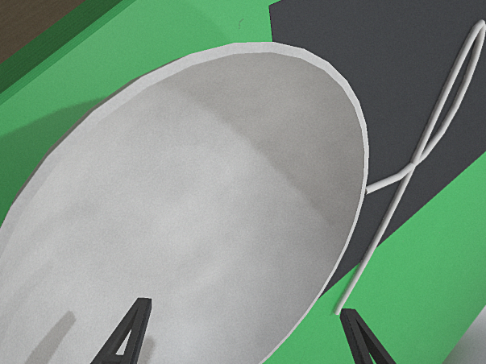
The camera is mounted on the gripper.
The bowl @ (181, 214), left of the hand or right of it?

For the bowl @ (181, 214), it's left.

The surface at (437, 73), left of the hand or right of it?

For the surface at (437, 73), it's right.

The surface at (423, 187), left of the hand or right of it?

For the surface at (423, 187), it's right.

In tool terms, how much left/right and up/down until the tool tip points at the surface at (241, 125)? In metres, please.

Just 0.001 metres to the left and 0.048 metres up.

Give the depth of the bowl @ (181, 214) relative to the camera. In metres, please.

Depth: 0.180 metres.

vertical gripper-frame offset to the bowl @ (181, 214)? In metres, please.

Just 0.008 metres up.

